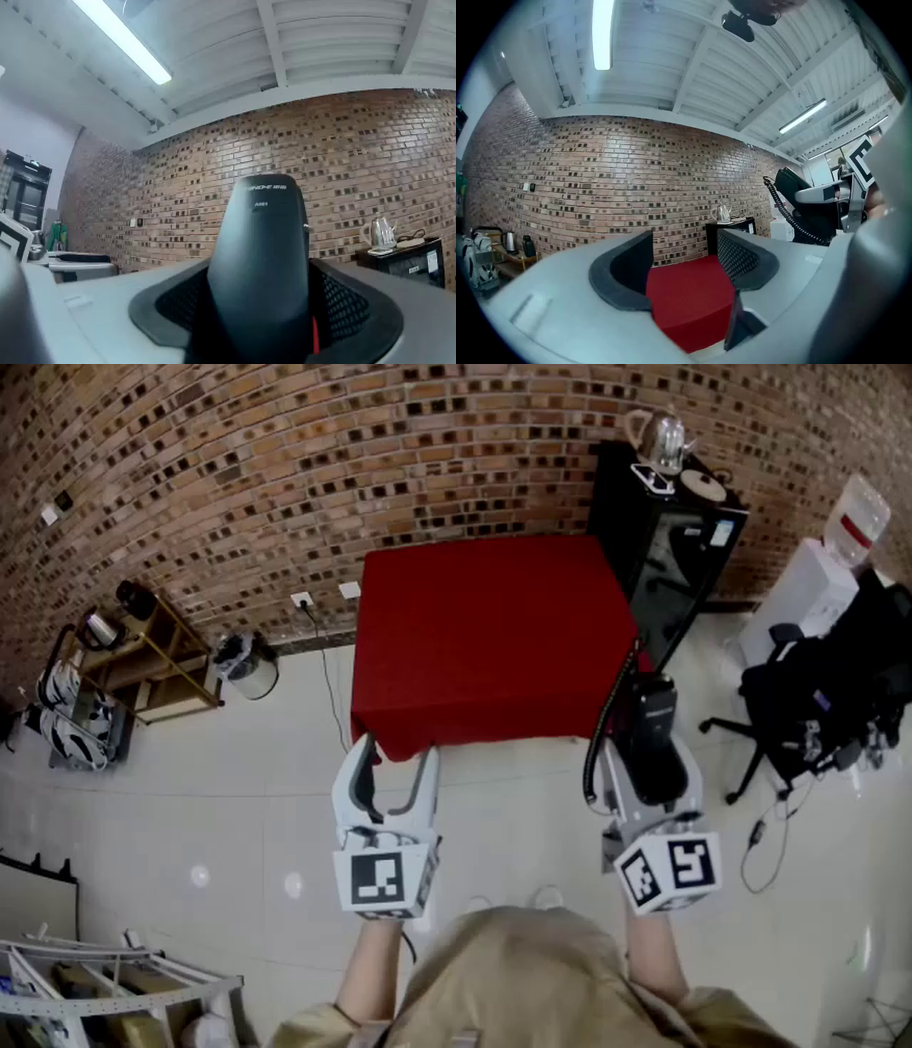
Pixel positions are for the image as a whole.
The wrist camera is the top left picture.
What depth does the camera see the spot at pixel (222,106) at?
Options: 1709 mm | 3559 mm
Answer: 1709 mm
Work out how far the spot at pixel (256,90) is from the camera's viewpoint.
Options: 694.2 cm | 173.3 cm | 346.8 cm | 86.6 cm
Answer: 173.3 cm
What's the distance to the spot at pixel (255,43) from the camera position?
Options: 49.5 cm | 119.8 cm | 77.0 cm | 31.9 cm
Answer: 119.8 cm
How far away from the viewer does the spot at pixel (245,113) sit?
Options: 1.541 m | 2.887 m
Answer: 1.541 m
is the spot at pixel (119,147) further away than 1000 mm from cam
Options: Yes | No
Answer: Yes
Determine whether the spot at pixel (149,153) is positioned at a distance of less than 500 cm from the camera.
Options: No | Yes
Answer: Yes
